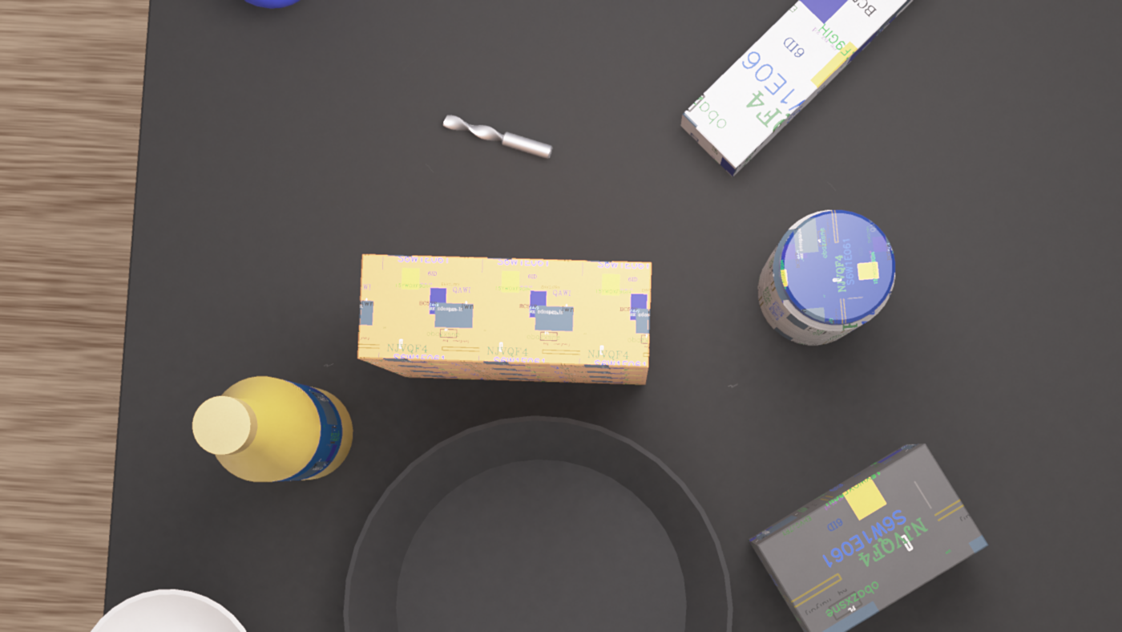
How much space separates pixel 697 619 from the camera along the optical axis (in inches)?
41.90

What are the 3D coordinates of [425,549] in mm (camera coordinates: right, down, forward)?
(-87, 150, 1087)

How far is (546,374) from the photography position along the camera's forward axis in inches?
39.86

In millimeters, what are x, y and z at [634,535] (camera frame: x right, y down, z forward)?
(47, 140, 1083)

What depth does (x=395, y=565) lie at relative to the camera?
1081mm

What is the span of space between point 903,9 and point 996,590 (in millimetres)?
380

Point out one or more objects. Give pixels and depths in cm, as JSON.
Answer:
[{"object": "box", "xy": [868, 541], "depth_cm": 100.1}]

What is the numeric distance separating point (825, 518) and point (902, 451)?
74 millimetres

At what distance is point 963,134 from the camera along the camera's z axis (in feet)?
3.610

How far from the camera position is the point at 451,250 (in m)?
1.108

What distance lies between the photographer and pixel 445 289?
905mm

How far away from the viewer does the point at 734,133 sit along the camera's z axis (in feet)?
3.506

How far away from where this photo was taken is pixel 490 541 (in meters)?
1.086

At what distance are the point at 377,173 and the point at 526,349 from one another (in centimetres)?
26.2

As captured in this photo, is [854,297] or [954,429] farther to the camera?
[954,429]

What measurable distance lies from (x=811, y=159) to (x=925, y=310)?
0.123 metres

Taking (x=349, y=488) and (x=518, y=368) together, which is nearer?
(x=518, y=368)

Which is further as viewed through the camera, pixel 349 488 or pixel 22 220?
pixel 22 220
